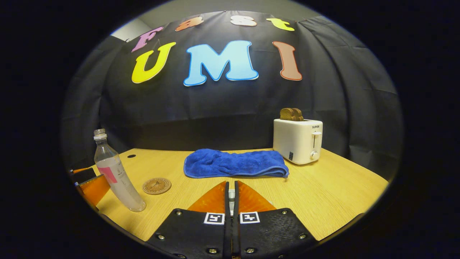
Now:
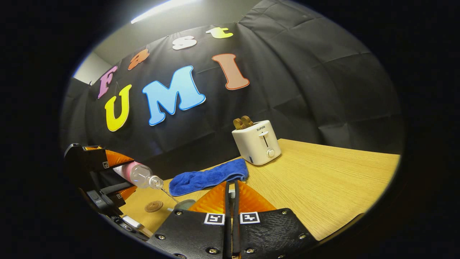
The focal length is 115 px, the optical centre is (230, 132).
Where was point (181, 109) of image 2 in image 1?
[227, 78]
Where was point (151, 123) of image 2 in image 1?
[185, 83]
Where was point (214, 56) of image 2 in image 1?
[275, 41]
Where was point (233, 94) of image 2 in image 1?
[285, 83]
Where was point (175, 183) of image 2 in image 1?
[194, 160]
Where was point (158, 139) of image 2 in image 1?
[187, 102]
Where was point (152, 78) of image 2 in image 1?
[202, 42]
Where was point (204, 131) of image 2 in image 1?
[244, 110]
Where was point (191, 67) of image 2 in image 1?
[249, 42]
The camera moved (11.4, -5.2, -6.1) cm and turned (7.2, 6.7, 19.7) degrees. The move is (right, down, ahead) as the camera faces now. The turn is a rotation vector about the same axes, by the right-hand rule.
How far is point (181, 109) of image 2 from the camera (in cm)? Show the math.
Match in image 1: (227, 78)
Lens distortion: too large to triangulate
Estimated depth: about 59.9 cm
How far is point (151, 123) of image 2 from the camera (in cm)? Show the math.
Match in image 1: (185, 83)
Lens distortion: too large to triangulate
Estimated depth: about 56.4 cm
